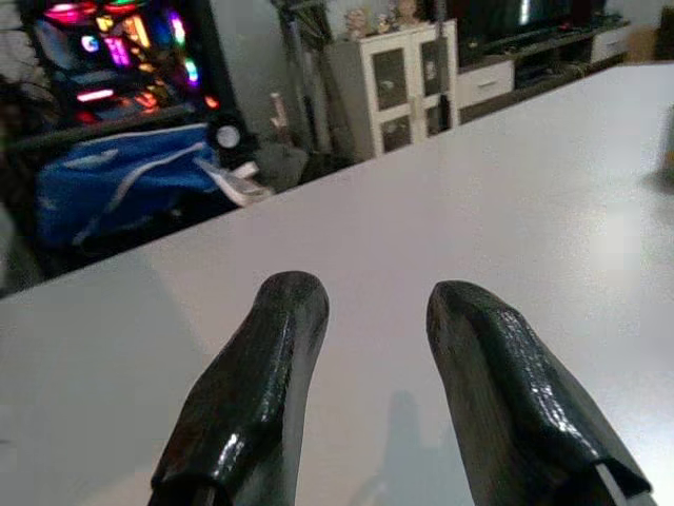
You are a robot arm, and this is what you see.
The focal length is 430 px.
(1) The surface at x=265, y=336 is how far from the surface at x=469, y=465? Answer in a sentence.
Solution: The vector from the surface at x=469, y=465 to the surface at x=265, y=336 has a length of 4.4 centimeters.
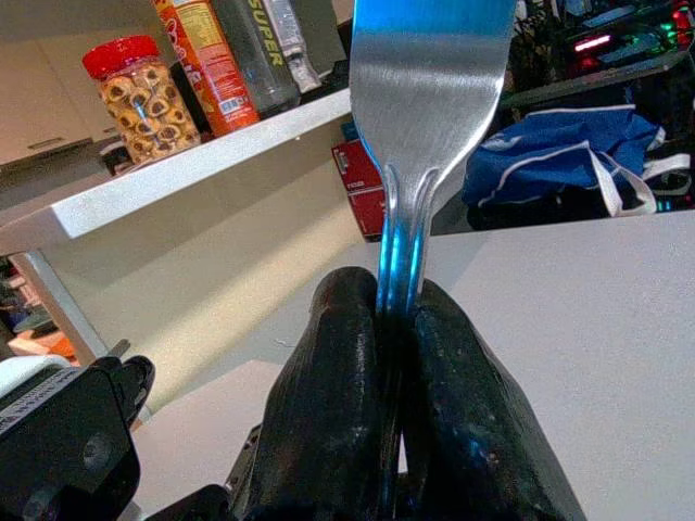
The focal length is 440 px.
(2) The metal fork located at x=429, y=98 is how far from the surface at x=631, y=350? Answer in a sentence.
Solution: The vector from the surface at x=631, y=350 to the metal fork located at x=429, y=98 has a length of 40.4 centimeters.
